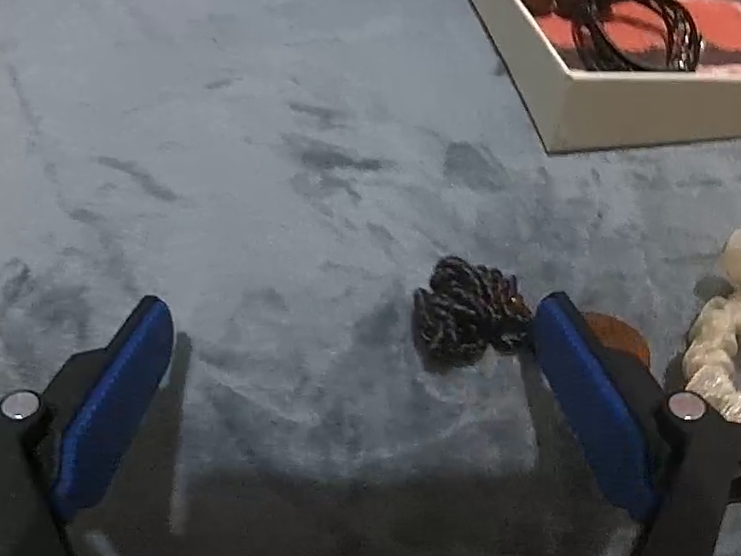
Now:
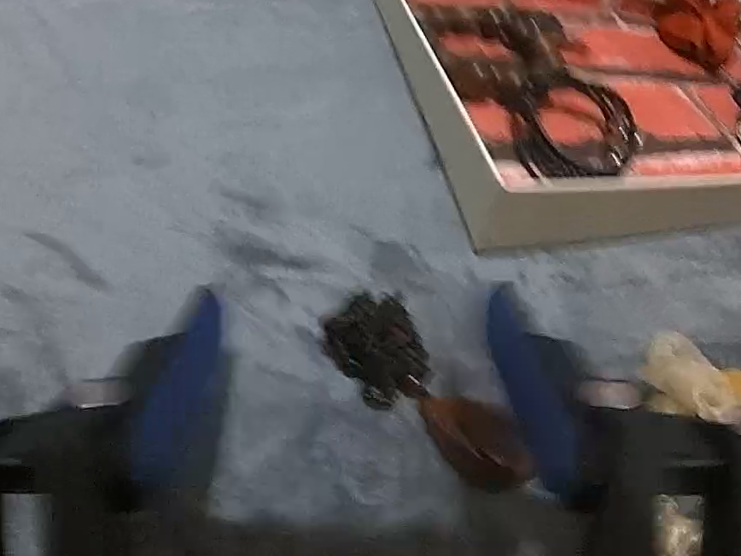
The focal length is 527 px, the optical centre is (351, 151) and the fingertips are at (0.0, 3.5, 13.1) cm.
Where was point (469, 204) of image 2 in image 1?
[538, 107]
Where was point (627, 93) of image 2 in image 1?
[687, 4]
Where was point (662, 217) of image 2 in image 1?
[730, 120]
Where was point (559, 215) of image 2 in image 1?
[629, 111]
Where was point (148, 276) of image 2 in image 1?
[219, 185]
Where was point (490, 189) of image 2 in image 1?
[559, 84]
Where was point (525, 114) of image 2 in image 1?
[588, 23]
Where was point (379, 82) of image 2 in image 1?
[442, 1]
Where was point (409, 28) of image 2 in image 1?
out of view
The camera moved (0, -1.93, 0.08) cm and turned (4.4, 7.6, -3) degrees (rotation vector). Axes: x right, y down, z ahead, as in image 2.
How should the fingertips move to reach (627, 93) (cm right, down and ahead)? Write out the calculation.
Match in image 1: (687, 4)
Lens distortion: too large to triangulate
Depth by eye ≈ 29.2 cm
Right of the camera ≈ 17.0 cm
Down from the camera ≈ -3.6 cm
Offset = (right, down, depth) - fingertips = (17.0, -3.6, 29.2) - (0.0, 3.5, 13.1) = (17.0, -7.1, 16.1) cm
Between the fingers? no
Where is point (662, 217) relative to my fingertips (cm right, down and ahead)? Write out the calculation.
Match in image 1: (730, 120)
Lens distortion: too large to triangulate
Depth by eye ≈ 19.0 cm
Right of the camera ≈ 12.9 cm
Down from the camera ≈ 2.7 cm
Offset = (right, down, depth) - fingertips = (12.9, 2.7, 19.0) - (0.0, 3.5, 13.1) = (12.9, -0.8, 5.9) cm
Between the fingers? no
